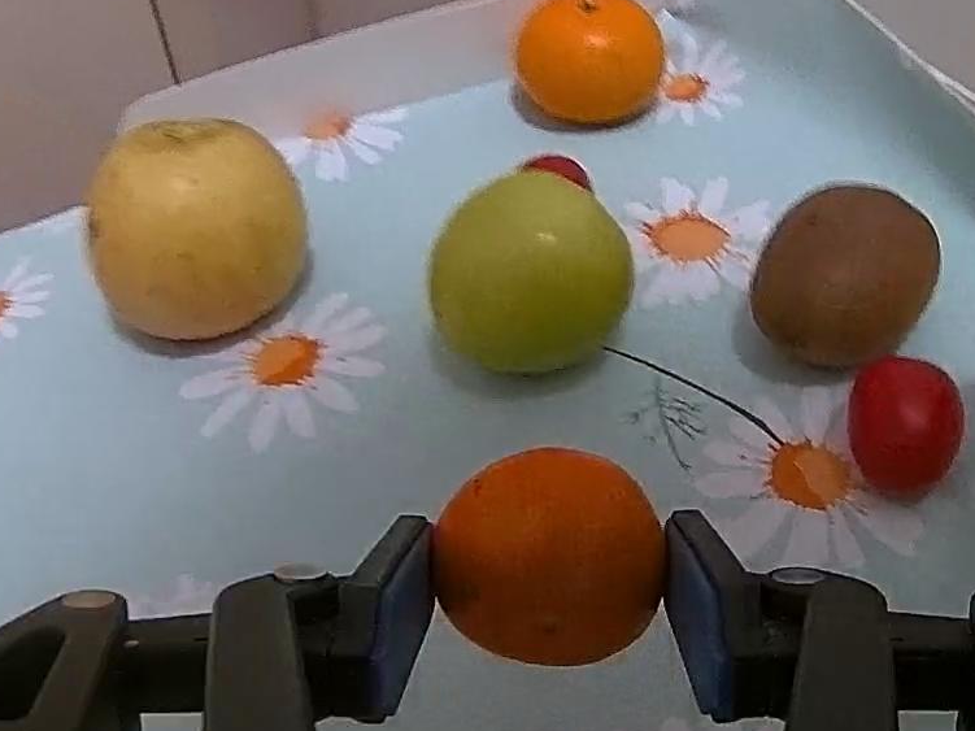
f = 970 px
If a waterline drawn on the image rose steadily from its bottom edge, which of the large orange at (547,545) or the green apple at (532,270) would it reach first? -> the large orange
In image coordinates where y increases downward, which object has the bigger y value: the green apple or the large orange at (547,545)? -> the large orange
